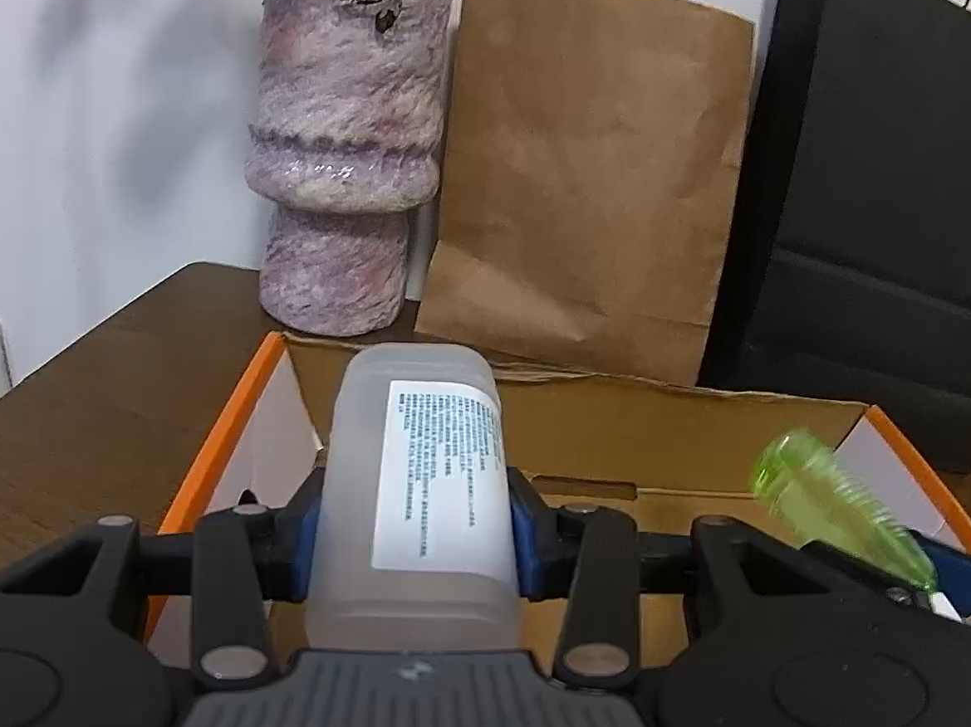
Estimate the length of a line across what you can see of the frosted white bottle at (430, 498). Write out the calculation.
True size ≈ 3.8 cm
Endpoints: (323, 498), (508, 498)
Apparent size = 508 − 323 = 185 px
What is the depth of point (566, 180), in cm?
40.2
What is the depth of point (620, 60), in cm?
36.8
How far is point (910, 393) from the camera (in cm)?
34.4
